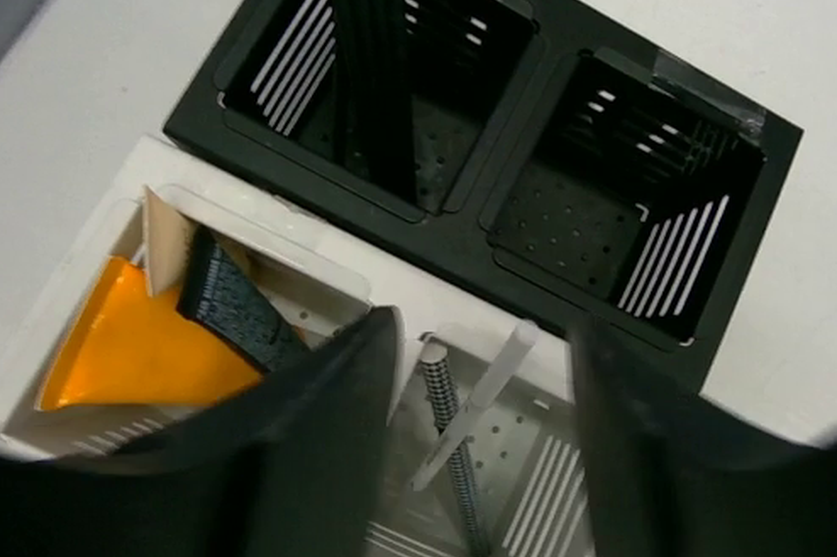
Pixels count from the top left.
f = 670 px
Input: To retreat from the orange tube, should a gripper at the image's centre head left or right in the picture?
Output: right
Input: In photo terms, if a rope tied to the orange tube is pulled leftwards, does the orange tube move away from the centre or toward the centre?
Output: away from the centre
